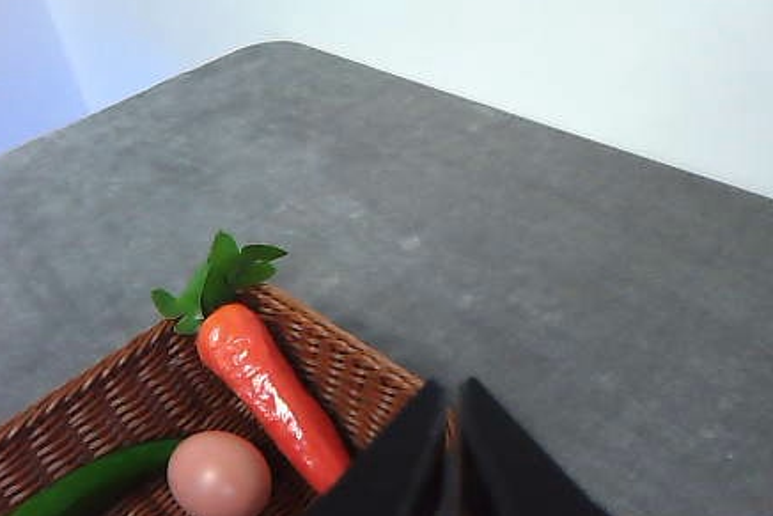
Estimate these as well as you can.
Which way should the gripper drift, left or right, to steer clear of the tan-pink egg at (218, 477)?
Right.
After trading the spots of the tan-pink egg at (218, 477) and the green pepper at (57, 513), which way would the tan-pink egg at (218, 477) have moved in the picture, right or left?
Left.
